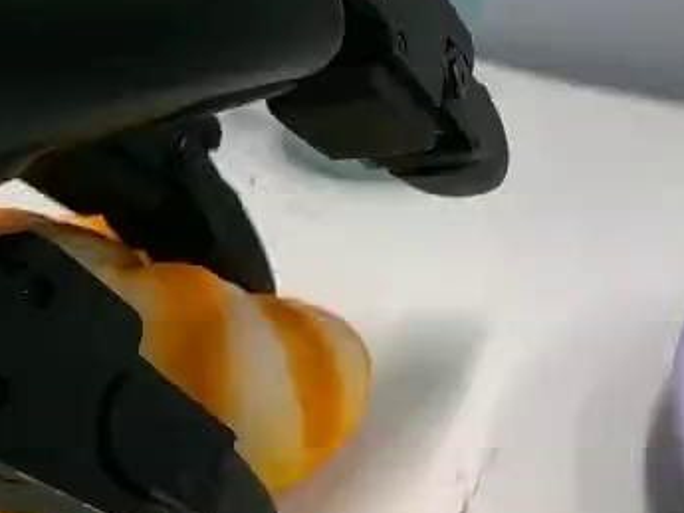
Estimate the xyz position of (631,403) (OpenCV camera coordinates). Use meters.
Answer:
(0.077, 0.039, 0.207)

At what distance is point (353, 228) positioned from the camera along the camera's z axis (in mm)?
275

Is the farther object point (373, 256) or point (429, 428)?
point (373, 256)

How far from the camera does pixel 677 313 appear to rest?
9.52 inches

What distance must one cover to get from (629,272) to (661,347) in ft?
0.129

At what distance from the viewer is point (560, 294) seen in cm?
24.8

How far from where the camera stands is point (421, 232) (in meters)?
0.275

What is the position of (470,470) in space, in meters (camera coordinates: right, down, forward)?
(0.031, 0.051, 0.185)

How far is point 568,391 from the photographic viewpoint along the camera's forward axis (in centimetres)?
21.0

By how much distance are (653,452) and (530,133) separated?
19.3 cm

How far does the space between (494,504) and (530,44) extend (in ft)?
1.054

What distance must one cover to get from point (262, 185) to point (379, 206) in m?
0.046

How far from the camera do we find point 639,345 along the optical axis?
22.8 cm

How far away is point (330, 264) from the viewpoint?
0.256 meters

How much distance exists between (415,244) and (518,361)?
0.064 meters

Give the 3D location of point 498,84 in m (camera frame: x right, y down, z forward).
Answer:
(0.082, -0.090, 0.407)

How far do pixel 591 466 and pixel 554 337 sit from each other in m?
0.050

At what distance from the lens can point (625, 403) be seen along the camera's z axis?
0.679 ft

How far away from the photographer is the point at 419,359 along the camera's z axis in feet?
0.715
